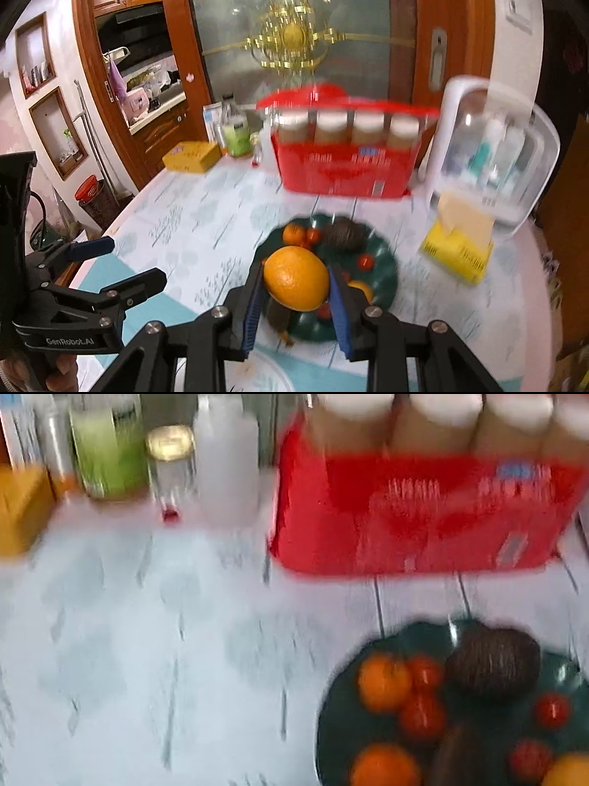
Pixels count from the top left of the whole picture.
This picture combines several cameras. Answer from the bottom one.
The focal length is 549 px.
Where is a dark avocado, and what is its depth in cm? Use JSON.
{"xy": [494, 663], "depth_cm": 38.1}
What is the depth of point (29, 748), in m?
0.355
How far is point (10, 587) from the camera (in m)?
0.456
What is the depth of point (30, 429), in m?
0.514
